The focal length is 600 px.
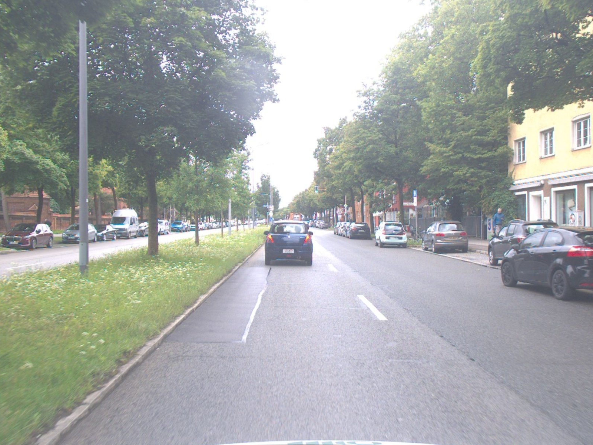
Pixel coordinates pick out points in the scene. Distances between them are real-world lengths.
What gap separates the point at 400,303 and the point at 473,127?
29624 mm

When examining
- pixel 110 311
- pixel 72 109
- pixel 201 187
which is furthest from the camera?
pixel 201 187

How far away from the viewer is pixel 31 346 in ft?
20.2

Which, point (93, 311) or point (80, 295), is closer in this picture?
point (93, 311)

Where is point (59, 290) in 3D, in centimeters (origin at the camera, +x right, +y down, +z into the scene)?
(-388, 107, 984)

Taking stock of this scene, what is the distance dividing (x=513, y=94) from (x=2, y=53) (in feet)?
42.5

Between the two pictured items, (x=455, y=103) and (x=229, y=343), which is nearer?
(x=229, y=343)

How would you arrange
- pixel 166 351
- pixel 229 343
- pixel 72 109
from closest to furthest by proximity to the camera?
pixel 166 351, pixel 229 343, pixel 72 109

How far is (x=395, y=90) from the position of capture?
143ft

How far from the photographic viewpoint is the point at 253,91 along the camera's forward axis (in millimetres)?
15022

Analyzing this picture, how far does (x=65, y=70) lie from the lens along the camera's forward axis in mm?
14577

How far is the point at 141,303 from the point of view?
26.8ft

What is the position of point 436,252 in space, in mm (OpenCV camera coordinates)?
(7089, 1428, 30162)

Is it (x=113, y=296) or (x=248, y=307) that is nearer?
(x=113, y=296)

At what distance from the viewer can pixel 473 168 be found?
121 ft

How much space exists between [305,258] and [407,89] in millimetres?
25295

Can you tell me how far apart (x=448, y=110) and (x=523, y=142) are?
534 centimetres

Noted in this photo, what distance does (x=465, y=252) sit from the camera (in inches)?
1147

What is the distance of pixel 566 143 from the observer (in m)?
29.7

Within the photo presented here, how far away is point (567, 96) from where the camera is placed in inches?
599

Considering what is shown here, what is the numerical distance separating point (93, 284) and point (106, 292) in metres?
1.71

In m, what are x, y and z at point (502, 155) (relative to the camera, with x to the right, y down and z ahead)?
(12.64, -3.91, 36.63)

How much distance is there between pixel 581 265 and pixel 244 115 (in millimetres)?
9107
